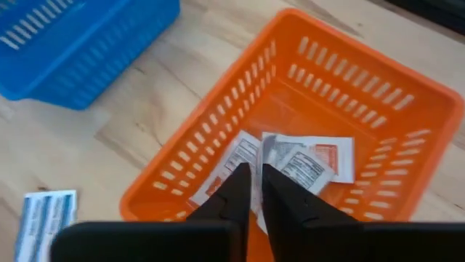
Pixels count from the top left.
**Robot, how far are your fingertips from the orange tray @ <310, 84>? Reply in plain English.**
The straight-line distance between the gripper tips and the orange tray @ <310, 84> is 110 mm.

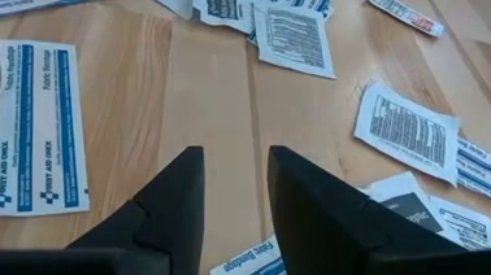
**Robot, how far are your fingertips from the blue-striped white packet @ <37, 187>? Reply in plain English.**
The straight-line distance between the gripper tips and the blue-striped white packet @ <37, 187> is 85 mm.

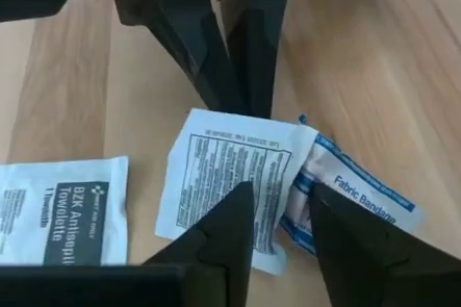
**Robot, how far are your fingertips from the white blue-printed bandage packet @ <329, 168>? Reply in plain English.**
The straight-line distance between the gripper tips and the white blue-printed bandage packet @ <329, 168> is 17 mm.

